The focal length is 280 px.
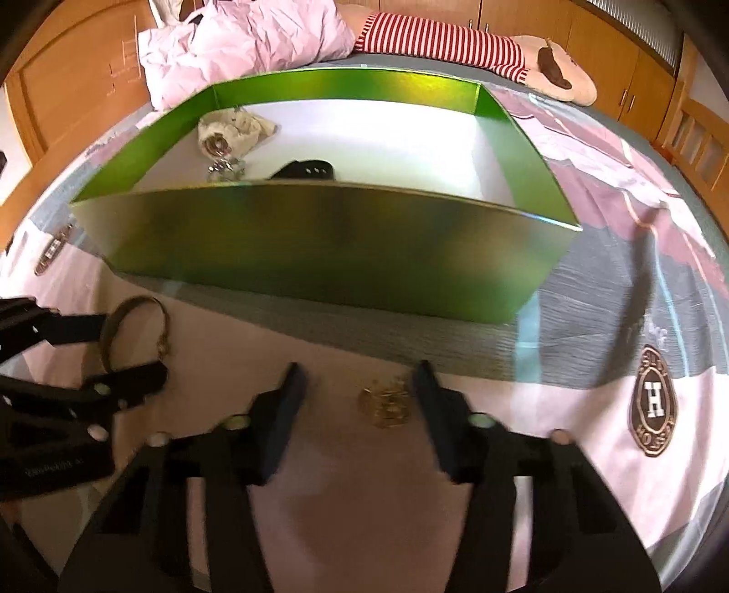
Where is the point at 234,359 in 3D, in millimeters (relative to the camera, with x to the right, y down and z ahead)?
(-61, 30, 126)

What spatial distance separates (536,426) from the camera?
10.6 cm

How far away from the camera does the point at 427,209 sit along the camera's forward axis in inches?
3.33

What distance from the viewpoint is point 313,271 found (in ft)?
0.40

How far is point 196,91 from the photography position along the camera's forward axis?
15.50 inches

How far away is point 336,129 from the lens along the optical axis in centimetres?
24.7

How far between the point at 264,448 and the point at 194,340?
0.09 metres

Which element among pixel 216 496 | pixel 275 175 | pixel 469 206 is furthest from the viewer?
pixel 275 175

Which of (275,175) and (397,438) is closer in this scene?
(397,438)

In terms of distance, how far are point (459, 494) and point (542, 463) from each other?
49 millimetres

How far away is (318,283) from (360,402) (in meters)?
0.06

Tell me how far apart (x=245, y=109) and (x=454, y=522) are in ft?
1.21

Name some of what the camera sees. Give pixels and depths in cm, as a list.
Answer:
- small gold ornament (385,403): 11.4 cm

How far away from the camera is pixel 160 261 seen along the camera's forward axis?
136 mm

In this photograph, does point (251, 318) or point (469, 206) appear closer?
point (469, 206)

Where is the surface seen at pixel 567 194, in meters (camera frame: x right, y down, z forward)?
(0.208, -0.104, 0.210)

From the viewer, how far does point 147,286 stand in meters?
0.15

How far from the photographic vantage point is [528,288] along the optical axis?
108 mm
